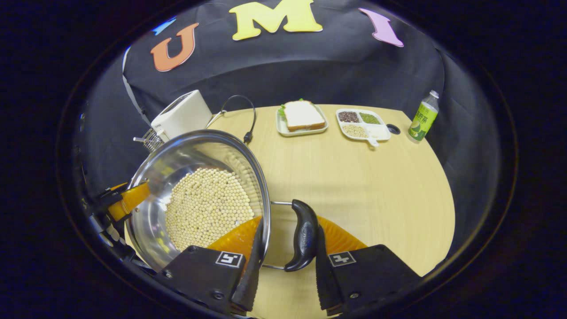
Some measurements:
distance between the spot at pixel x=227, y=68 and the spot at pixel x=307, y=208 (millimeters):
631
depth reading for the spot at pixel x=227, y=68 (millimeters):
429
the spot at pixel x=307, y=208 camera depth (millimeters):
117
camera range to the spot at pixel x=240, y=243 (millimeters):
81
